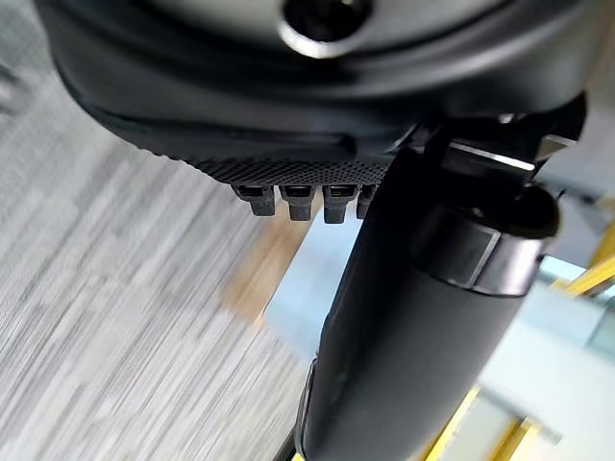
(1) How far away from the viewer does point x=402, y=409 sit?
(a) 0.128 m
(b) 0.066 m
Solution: b
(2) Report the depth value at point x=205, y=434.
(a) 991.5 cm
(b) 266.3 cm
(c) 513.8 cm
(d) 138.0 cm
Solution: d
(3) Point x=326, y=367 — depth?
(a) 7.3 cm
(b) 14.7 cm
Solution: a
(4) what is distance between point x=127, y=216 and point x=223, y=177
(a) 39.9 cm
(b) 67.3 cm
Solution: b
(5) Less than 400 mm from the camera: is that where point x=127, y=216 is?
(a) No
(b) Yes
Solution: a
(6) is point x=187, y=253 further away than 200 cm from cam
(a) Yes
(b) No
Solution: b
